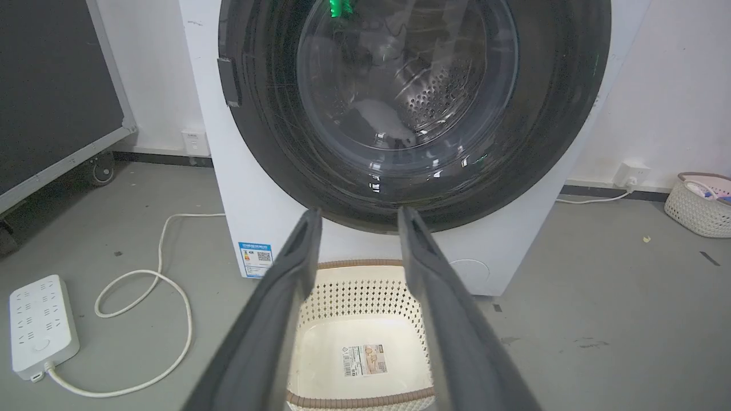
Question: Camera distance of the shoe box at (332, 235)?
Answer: No shoe box in view, so I can't say.

Question: distance between point (641, 174) and the machine at (251, 217)?
Answer: Roughly 136.7 centimeters.

